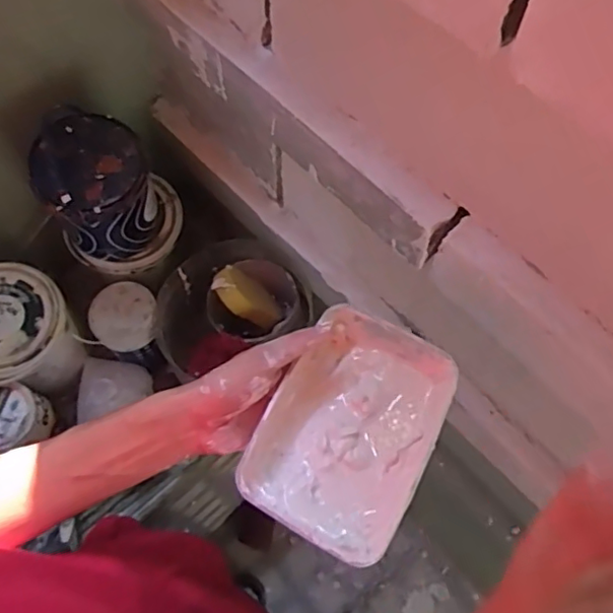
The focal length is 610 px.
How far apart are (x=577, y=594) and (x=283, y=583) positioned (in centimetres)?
125.0

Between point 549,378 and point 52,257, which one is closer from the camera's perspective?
point 549,378

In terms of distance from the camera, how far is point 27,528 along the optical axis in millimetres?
424

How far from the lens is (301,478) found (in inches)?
17.61

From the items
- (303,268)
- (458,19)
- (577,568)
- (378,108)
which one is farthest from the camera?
(303,268)

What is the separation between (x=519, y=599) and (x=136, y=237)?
0.77 meters

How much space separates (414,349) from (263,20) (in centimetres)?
39.7

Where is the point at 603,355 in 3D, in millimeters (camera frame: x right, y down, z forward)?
(251, 42, 512)

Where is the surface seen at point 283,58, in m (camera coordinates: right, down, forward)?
(-0.025, -0.268, 0.654)

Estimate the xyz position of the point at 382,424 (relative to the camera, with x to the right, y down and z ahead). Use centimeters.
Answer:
(5.8, 9.0, 46.3)

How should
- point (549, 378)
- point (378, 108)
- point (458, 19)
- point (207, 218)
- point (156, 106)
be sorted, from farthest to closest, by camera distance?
point (207, 218), point (156, 106), point (378, 108), point (549, 378), point (458, 19)

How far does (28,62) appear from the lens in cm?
79.2

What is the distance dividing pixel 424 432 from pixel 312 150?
33.1cm

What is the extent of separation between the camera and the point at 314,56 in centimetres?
62.2

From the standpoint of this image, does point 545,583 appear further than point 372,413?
No

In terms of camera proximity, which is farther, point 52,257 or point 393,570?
point 393,570

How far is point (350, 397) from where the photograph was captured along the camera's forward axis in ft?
1.56

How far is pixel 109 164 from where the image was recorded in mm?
800

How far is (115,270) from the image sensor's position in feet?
3.10

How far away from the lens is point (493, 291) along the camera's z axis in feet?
1.79

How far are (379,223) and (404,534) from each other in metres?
1.00

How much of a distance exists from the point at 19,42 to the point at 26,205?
256 mm

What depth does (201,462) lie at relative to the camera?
1.02m
